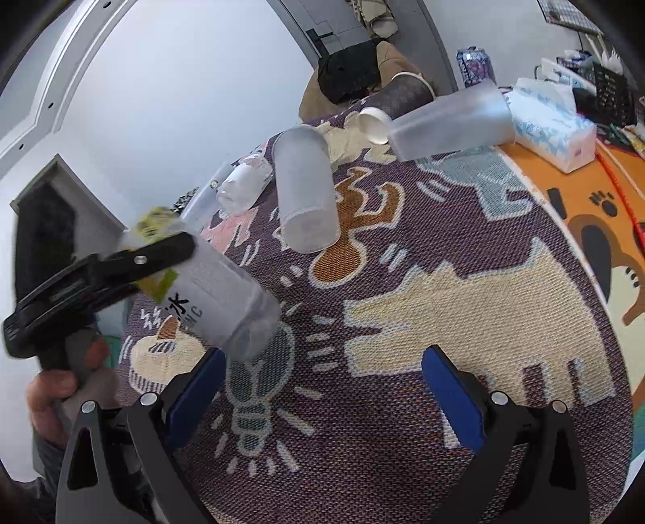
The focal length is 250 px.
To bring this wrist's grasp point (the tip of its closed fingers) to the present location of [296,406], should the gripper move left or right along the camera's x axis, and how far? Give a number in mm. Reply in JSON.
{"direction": "left", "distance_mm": 20}

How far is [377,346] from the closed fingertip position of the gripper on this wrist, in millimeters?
53

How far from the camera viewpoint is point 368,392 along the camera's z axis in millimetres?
148

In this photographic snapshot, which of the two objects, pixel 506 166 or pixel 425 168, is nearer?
pixel 506 166

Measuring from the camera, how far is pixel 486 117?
0.602 ft

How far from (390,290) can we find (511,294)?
93 millimetres

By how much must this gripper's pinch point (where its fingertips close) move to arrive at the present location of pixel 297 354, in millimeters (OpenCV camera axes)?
(-21, 27, 64)

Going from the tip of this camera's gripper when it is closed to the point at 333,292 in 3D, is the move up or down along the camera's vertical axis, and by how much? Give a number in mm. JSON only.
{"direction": "up", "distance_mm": 23}

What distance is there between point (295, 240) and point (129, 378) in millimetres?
362

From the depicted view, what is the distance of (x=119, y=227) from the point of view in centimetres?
200.3

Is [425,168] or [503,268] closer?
[503,268]

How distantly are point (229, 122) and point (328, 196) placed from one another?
179.5 centimetres

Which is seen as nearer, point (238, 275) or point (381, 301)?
point (238, 275)

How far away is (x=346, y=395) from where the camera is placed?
154 millimetres

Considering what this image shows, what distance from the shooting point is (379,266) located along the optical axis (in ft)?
0.671

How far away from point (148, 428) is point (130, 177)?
2703 millimetres

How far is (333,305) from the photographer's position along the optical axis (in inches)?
7.96

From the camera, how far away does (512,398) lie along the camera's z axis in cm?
9.9

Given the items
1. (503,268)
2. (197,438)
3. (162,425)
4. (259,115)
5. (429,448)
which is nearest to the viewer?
(162,425)

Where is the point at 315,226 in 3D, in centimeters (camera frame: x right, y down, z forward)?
(-0.6, -4.5, 22.4)

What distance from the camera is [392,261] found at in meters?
0.202

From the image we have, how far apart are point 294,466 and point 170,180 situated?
242.8 cm

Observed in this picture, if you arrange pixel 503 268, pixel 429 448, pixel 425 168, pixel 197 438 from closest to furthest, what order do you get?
1. pixel 429 448
2. pixel 503 268
3. pixel 197 438
4. pixel 425 168

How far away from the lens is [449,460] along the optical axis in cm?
9.8

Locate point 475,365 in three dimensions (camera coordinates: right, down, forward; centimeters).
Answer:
(9.4, 5.5, 12.3)

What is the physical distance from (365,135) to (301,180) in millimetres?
181

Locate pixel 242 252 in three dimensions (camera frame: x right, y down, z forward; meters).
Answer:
(-0.109, -0.032, 0.326)
